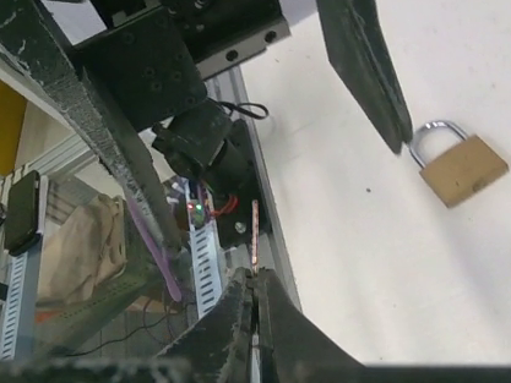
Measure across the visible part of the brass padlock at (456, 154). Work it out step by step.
Actual size ≈ 6.6 cm
Edge pixels: (424, 179), (479, 138)
Size in the image = √((479 - 424)² + (179 - 138)²) = 69 px
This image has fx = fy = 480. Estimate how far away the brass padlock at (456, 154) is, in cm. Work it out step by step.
Depth = focal length × actual size / size in the image = 480 × 6.6 / 69 = 45.9 cm
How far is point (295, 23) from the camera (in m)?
0.80
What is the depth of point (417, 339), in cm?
42.5
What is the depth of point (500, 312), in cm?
40.0
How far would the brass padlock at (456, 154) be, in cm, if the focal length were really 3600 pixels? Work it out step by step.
Depth = focal length × actual size / size in the image = 3600 × 6.6 / 69 = 344.3 cm
